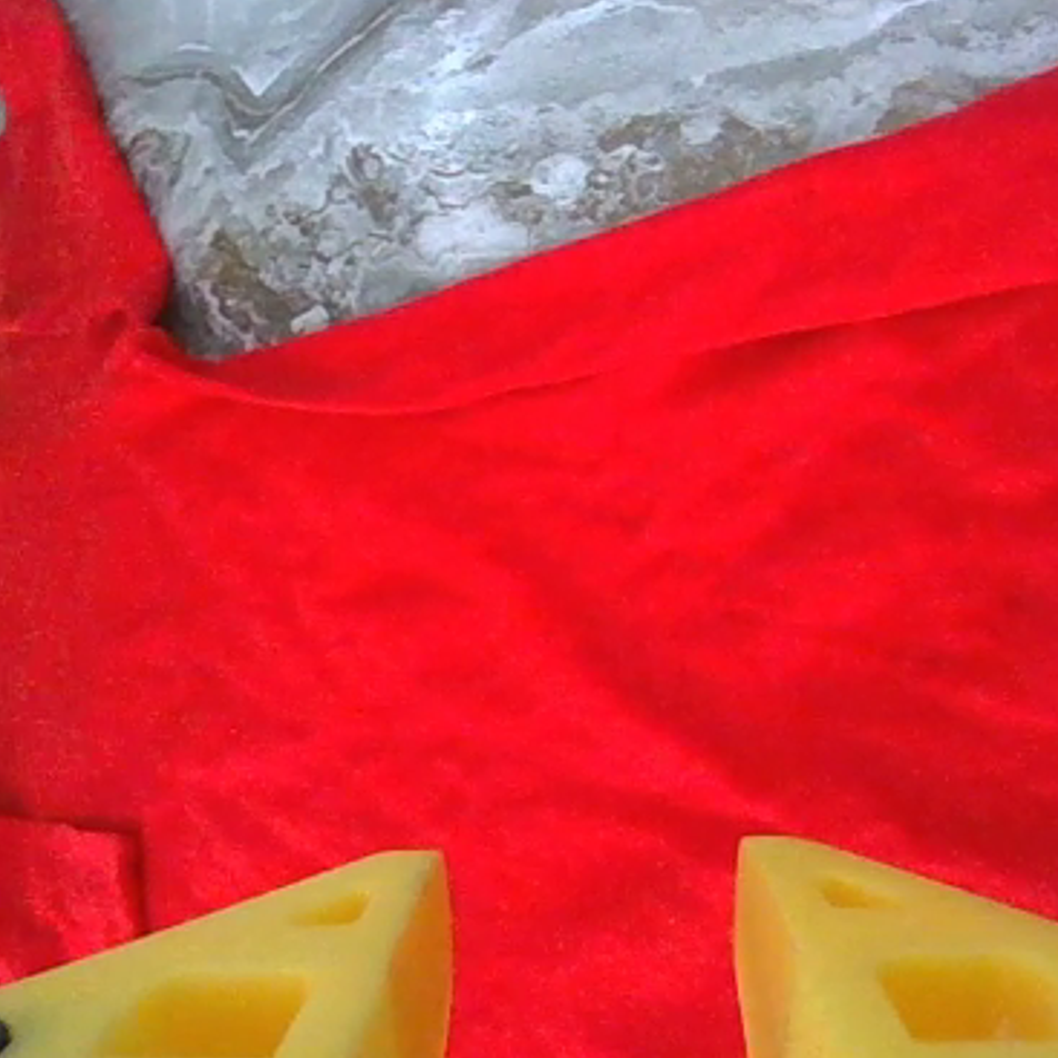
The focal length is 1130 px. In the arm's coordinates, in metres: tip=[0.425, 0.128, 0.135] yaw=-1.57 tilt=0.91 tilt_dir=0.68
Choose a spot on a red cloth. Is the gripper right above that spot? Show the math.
Red cloth: at (984, 500)
Where the gripper would land: (1040, 803)
Offset right in the picture ≈ -0.004 m
Offset up in the picture ≈ 0.050 m
Picture right, in the arm's axes = (cos(yaw), sin(yaw)) = (cos(-1.57), sin(-1.57)) = (0.001, -1.000)
Picture up, in the arm's axes = (-sin(yaw), cos(yaw)) = (1.000, 0.001)
Move = offset right * picture right + offset up * picture up = -0.004 * (0.001, -1.000) + 0.050 * (1.000, 0.001) = (0.050, 0.004) m
Target = tip + move = (0.425, 0.128) + (0.050, 0.004) = (0.475, 0.132) m
Length of the move = sqrt(0.050^2 + 0.004^2) = 0.050 m
Lined up (within 0.02 m)? 0.050 >= 0.02, so no
